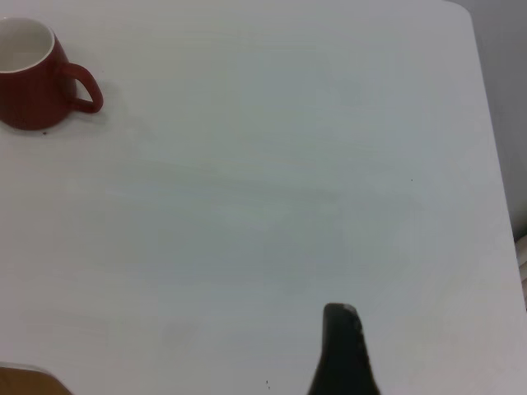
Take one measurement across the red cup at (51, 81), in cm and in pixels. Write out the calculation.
True span ≈ 10.4 cm
Edges: (51, 30), (51, 125)
Apparent span = 125 - 30 = 95 px
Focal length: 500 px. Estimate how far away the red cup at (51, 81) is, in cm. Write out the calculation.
Distance from the camera = focal length × true span / apparent span = 500 × 10.4 / 95 = 54.7 cm
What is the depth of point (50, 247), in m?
0.49
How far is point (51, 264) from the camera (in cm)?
48.4
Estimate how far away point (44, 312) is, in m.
0.46
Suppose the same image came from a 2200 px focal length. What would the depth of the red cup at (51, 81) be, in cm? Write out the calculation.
Distance from the camera = focal length × true span / apparent span = 2200 × 10.4 / 95 = 240.8 cm
